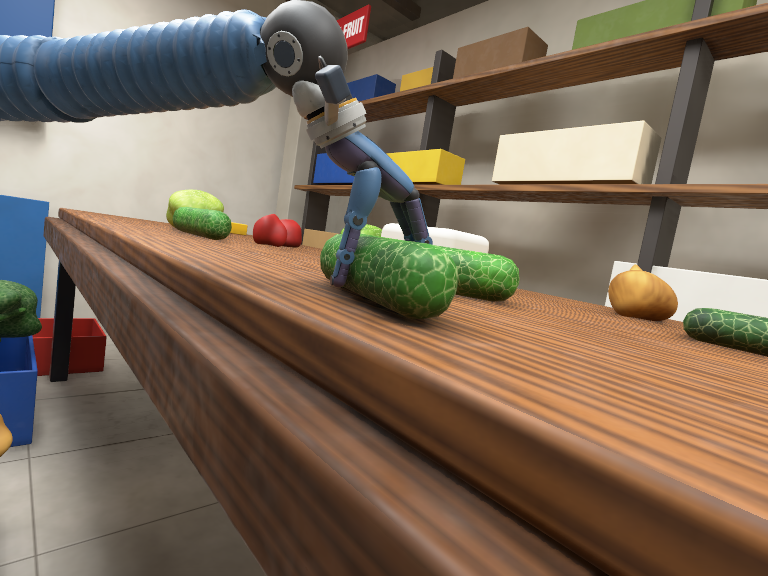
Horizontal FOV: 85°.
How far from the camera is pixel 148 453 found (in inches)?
62.40

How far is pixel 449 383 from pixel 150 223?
1.934m

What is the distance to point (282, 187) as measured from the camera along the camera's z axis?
12.256ft

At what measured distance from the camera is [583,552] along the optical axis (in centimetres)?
16.8

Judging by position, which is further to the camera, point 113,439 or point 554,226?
point 554,226

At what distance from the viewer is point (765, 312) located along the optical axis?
1.302 meters

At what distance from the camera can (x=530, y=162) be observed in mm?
1863

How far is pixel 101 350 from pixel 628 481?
8.715 feet

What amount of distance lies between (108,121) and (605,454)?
12.250 feet

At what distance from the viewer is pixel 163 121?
323.1 centimetres

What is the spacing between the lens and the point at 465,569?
0.158 meters

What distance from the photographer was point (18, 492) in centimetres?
127.4

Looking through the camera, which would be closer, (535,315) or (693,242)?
(535,315)

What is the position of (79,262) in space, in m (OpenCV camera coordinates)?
(-0.700, -0.059, 0.961)

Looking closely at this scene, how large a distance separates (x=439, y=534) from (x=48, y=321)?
296.8 cm

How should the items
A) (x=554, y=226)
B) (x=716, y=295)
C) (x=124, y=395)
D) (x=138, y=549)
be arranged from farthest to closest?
1. (x=554, y=226)
2. (x=124, y=395)
3. (x=716, y=295)
4. (x=138, y=549)

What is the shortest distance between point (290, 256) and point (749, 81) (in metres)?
2.035

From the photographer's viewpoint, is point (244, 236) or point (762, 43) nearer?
point (762, 43)

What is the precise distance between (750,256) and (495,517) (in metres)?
2.107

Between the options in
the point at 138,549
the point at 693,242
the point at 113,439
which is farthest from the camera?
the point at 693,242

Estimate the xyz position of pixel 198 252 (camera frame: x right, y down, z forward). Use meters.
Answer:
(-0.334, -0.064, 0.753)

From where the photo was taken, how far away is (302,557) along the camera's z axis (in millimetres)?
225

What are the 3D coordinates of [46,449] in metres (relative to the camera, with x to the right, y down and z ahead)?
(-1.218, 0.583, 1.509)
